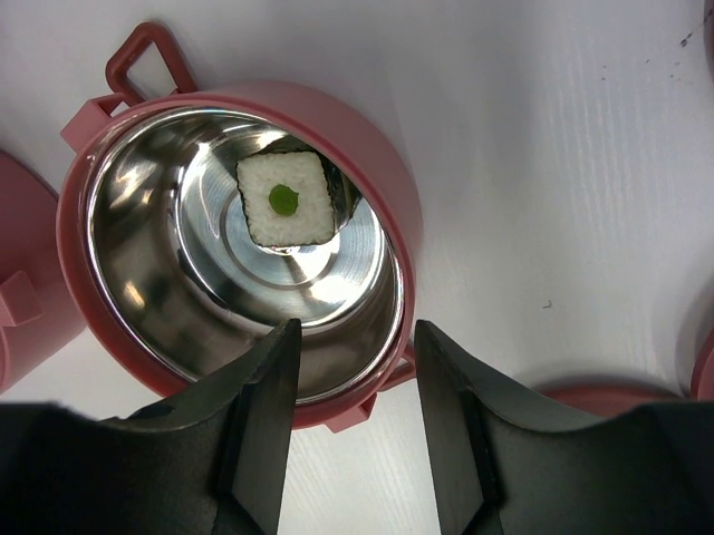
Prompt: How much more must the gripper move forward for its fingers to be level with the white rice square?
Response: about 6.8 cm

Prompt: Determine the axial distance between the fingertips and the red handle near x=147, y=33.
Response: about 12.1 cm

Prompt: The red handle near x=147, y=33, left or right of the fingertips, and how much?
Response: 9.1 cm left

Prompt: How far is the white rice square displaced sideways from the gripper fingers?
Response: 2.4 cm left

